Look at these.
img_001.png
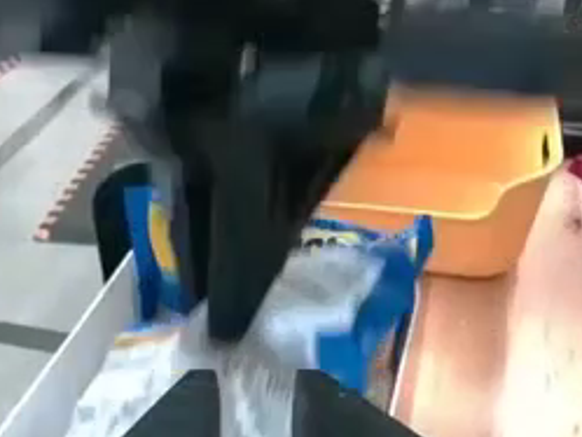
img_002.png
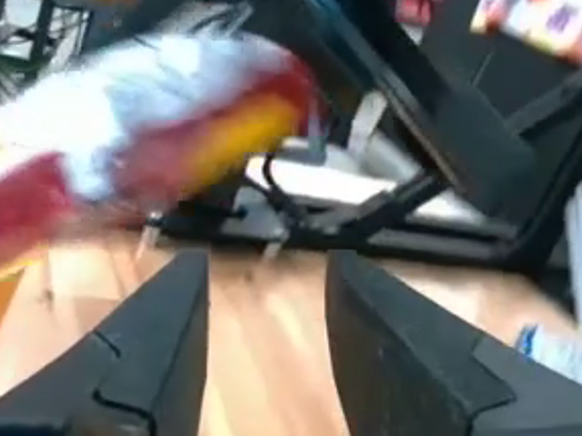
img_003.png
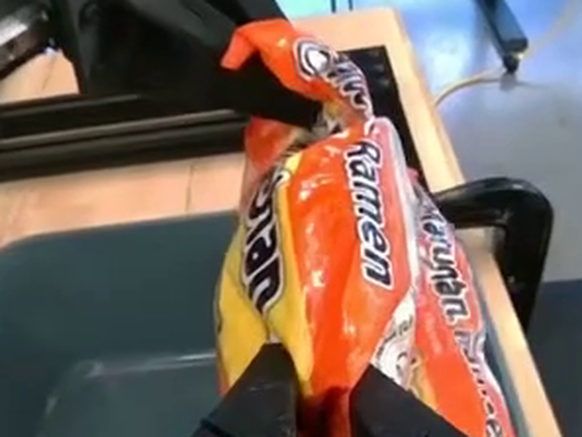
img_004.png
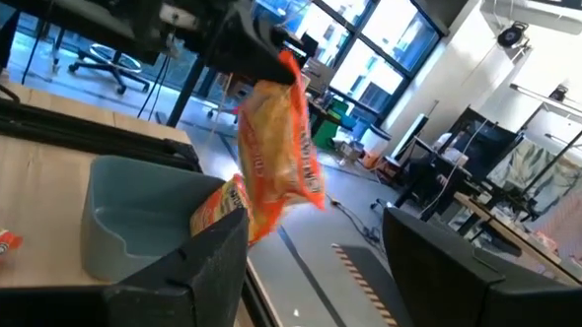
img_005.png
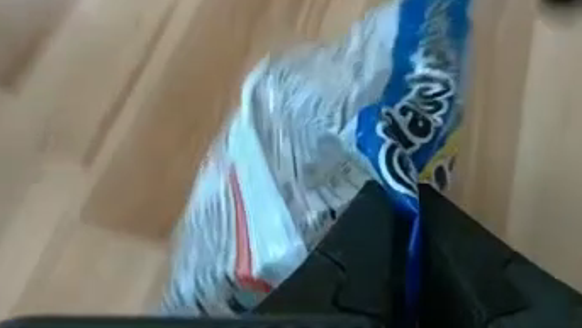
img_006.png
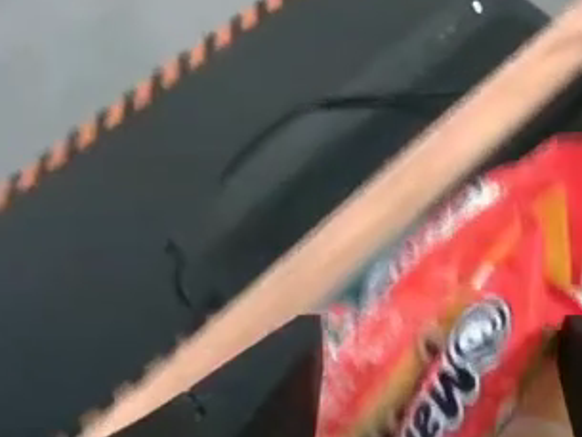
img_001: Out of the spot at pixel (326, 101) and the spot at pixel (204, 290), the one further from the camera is the spot at pixel (204, 290).
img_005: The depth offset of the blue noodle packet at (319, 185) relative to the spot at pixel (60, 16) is -0.151 metres.
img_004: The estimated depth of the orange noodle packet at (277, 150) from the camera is 0.274 metres.
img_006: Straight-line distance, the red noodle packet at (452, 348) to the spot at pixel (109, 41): 1.327 metres.
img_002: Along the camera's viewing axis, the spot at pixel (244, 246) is 0.552 metres out.
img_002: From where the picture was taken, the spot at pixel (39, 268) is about 0.426 metres away.
